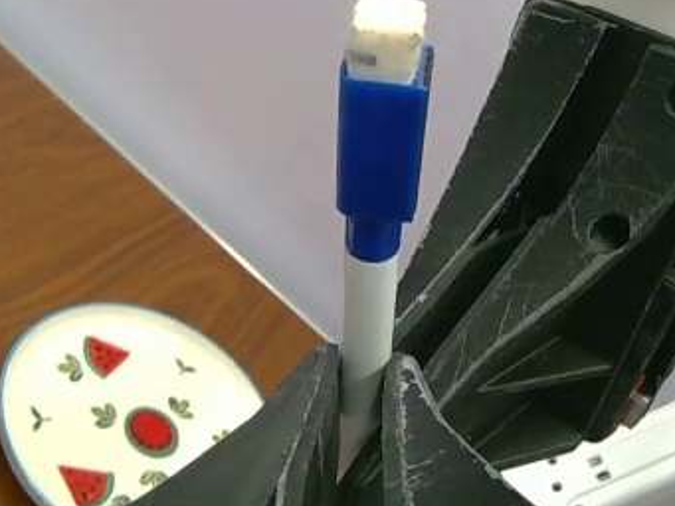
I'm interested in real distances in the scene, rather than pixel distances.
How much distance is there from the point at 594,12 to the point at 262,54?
621 millimetres

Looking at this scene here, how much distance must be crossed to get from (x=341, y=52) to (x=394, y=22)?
656mm

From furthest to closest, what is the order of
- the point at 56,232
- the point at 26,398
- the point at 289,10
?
1. the point at 289,10
2. the point at 56,232
3. the point at 26,398

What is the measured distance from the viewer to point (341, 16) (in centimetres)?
72.2

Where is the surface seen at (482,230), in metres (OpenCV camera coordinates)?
(0.032, -0.005, 0.167)

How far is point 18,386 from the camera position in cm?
51.3

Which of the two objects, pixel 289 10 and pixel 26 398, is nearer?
pixel 26 398

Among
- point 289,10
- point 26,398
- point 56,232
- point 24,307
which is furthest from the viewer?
point 289,10

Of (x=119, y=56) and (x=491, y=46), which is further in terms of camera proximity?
(x=119, y=56)

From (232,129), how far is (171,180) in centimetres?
9.8

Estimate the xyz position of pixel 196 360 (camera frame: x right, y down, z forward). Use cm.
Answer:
(-11.0, 8.5, 62.4)

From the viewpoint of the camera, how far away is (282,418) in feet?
0.355

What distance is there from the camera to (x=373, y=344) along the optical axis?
0.133 m

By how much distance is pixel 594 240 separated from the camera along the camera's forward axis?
0.159 m

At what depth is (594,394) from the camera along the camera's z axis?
18.2 centimetres

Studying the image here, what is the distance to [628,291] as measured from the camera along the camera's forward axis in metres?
0.171

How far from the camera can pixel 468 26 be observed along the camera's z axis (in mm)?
682

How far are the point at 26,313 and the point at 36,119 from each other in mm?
241

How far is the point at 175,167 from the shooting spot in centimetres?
84.1

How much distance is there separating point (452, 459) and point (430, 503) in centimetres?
1.4

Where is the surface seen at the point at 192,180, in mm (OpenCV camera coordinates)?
(-152, -77, 838)

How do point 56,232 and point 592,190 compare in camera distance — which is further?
point 56,232

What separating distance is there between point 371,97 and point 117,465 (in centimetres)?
47.0
